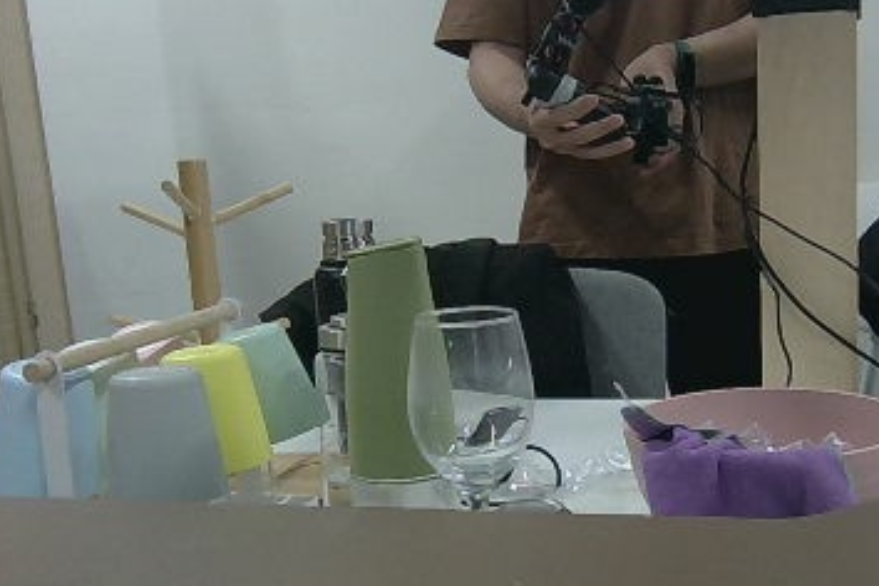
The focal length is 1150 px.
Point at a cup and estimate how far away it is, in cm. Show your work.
Location: (162, 450)
Opposite edges: (105, 433), (214, 433)
Size in pixels = 214 − 105 = 109 px
Real size ≈ 6.5 cm
Distance = focal length × real size ÷ size in pixels = 1150 × 6.5 ÷ 109 = 68.6 cm
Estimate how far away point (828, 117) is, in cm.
110.2
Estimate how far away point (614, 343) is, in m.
1.42
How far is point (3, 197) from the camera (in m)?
1.84
